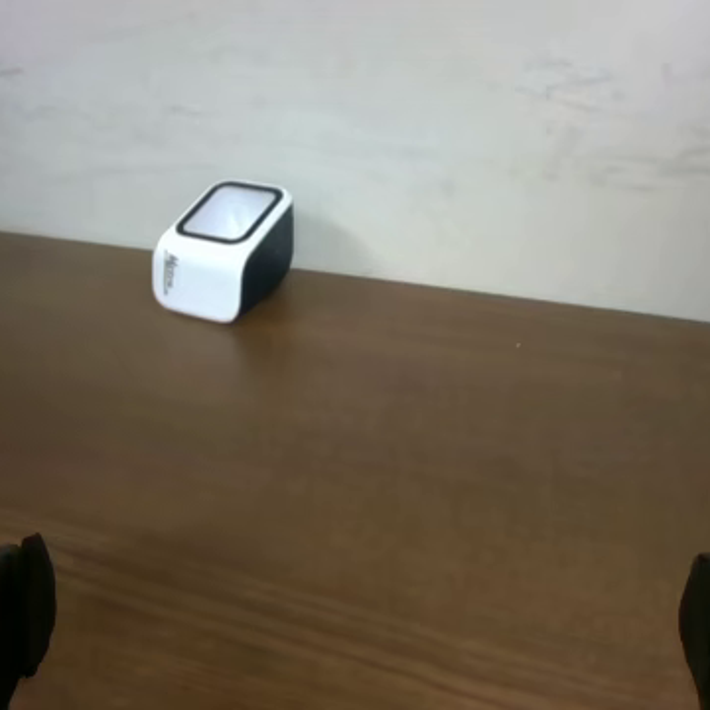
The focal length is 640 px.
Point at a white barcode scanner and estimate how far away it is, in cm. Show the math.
Location: (227, 247)
Endpoints: (171, 308), (287, 192)
Apparent size = sqrt((287 - 171)^2 + (308 - 192)^2) = 164 px
Actual size: about 14.5 cm
Distance from the camera = focal length * actual size / apparent size = 640 * 14.5 / 164 = 56.6 cm
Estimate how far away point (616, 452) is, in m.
0.410
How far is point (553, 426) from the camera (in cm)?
43.2
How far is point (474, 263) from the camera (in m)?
0.613
